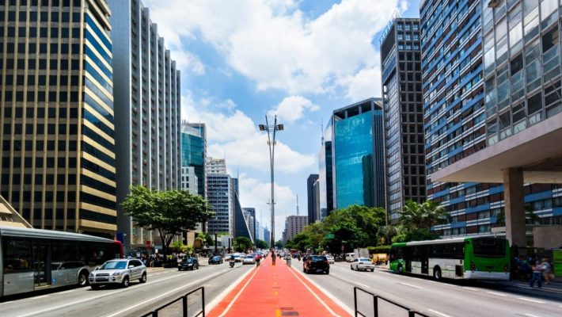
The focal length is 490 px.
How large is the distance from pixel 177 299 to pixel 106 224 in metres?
74.6

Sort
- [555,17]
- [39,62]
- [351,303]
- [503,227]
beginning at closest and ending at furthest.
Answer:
[351,303] → [555,17] → [503,227] → [39,62]

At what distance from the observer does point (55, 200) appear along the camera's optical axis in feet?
233

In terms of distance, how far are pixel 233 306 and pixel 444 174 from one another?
106ft

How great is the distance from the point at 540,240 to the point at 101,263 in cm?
3716

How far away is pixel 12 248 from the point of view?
23.5 meters

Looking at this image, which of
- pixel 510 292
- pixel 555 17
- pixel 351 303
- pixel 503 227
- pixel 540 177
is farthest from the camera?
pixel 503 227

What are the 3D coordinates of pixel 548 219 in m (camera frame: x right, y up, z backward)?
(36.45, -8.34, -67.25)

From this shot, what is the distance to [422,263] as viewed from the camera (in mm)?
37469

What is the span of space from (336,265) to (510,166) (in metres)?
36.1

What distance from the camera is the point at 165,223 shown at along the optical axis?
63.4 m

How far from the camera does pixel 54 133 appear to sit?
7312cm

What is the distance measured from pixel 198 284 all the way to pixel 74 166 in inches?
1936

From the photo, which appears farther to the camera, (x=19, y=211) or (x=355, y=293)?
(x=19, y=211)

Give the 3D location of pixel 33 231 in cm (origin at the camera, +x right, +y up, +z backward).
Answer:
(-1292, -382, -2581)

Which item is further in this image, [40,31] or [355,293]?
[40,31]

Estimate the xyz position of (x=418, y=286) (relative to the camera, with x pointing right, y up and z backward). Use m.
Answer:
(7.80, -7.26, -28.09)

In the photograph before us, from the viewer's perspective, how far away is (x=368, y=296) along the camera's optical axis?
442 inches

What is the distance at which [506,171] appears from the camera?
130ft

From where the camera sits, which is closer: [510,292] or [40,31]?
[510,292]

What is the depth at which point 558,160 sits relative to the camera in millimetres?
36781

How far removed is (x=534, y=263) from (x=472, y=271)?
363 cm

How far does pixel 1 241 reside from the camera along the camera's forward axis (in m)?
22.7
